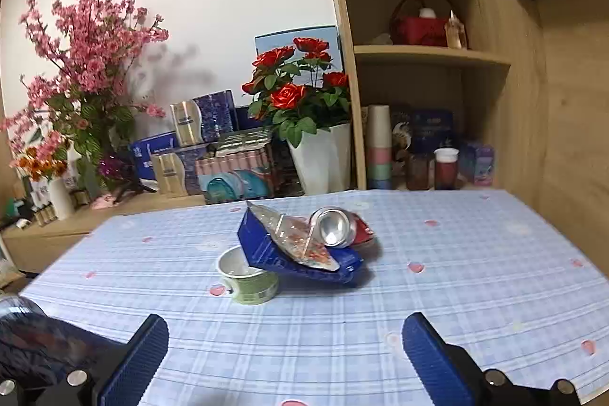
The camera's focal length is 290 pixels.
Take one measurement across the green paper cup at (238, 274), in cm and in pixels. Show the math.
Actual size: about 9.2 cm
Edge pixels: (218, 259), (270, 299)
Size in pixels = sqrt((270 - 218)^2 + (299 - 259)^2) = 66 px
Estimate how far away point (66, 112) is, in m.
0.851
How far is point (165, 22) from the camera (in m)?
0.865
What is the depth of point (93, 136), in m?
0.962
